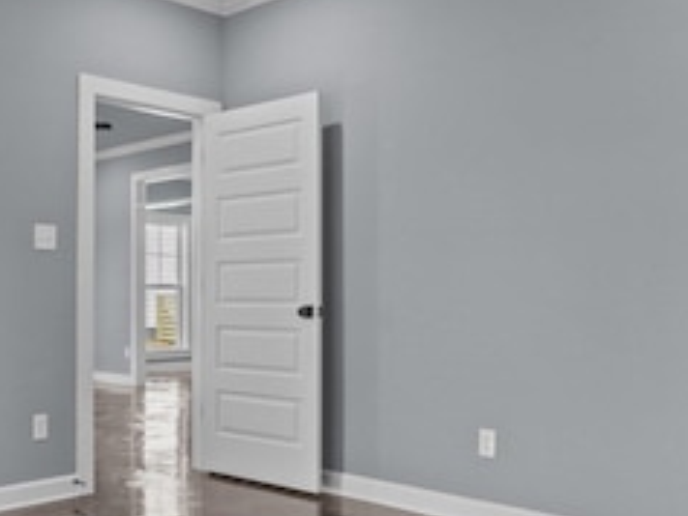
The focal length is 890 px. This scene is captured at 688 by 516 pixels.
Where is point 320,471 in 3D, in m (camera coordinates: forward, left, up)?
(4.75, 0.14, -1.13)

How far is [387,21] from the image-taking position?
4756mm

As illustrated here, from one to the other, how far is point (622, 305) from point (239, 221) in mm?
2077

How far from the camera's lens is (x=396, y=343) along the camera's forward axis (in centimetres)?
463

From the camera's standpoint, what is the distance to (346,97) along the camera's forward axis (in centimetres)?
489

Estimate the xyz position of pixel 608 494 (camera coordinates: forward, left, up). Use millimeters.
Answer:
(3927, -1052, -983)

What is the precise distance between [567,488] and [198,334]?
2188 millimetres

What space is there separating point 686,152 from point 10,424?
3.17 meters

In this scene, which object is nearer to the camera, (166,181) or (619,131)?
(619,131)

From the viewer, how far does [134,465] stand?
17.7ft

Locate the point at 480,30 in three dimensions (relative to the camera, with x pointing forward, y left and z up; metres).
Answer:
(4.42, -0.59, 1.05)

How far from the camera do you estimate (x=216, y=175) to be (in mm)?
5182

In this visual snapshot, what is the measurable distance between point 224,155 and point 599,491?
262cm

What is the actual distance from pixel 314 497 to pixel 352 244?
1.34 meters

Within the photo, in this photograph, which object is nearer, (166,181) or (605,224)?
(605,224)

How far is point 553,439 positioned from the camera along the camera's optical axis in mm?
4083

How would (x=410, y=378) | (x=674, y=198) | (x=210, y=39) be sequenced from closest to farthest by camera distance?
(x=674, y=198)
(x=410, y=378)
(x=210, y=39)

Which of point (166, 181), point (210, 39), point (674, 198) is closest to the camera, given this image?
point (674, 198)

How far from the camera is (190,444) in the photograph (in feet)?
20.3

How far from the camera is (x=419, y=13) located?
15.2ft

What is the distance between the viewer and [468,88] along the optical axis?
445 centimetres

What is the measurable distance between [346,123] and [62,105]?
1502 mm
